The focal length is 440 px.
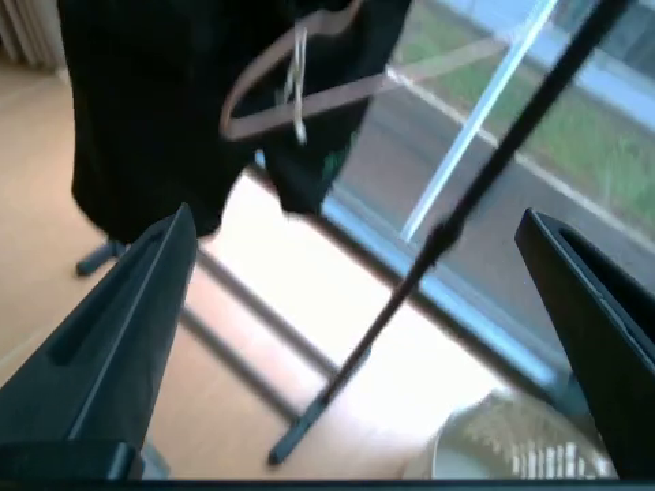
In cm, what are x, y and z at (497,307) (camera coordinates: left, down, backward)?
(-49.6, 18.2, -128.8)

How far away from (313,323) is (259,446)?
360mm

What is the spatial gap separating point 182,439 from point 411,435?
61.4cm

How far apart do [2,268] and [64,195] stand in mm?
291

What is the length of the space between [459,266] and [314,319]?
0.460 metres

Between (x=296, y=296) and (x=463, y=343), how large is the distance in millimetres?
509

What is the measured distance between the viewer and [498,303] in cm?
130.1

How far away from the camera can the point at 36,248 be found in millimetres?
1298

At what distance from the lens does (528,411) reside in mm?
982

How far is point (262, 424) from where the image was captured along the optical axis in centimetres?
119.8

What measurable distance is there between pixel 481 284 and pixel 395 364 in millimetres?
349

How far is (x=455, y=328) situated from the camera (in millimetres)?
1315

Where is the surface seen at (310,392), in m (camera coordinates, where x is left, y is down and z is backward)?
(0.048, 0.410, -1.230)

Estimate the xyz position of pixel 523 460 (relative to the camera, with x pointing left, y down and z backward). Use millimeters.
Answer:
(-479, 526, -1070)

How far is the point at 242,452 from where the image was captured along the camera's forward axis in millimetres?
1169

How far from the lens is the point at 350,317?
1299 millimetres

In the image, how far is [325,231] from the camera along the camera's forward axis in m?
1.405

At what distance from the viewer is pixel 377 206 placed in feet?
4.666
